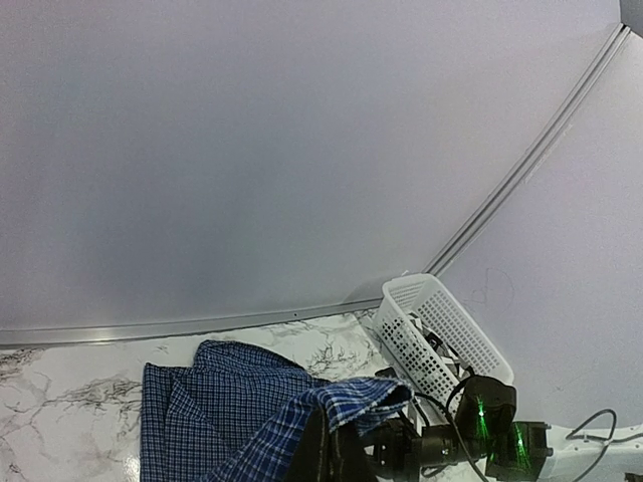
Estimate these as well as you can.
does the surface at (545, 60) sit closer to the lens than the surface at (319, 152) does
No.
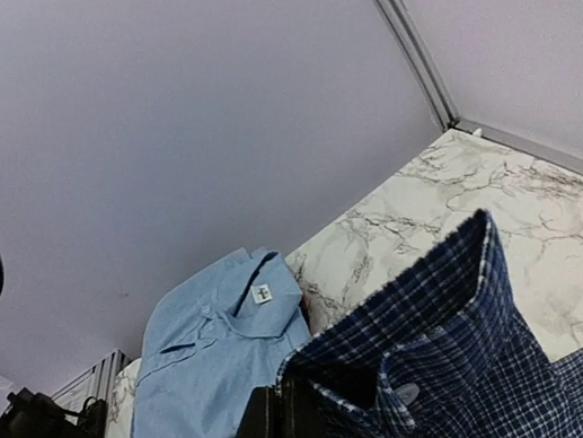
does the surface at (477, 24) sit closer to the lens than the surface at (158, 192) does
Yes.
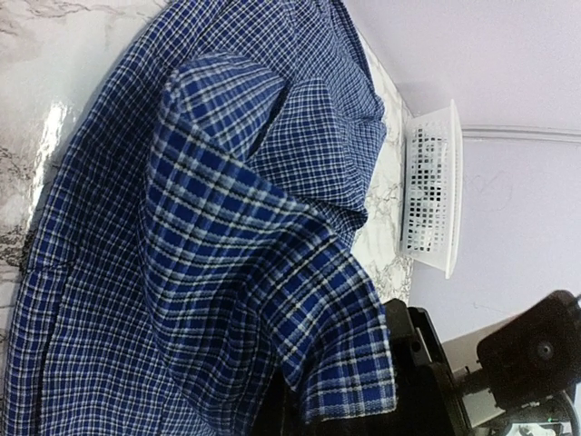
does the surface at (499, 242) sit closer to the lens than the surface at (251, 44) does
No.
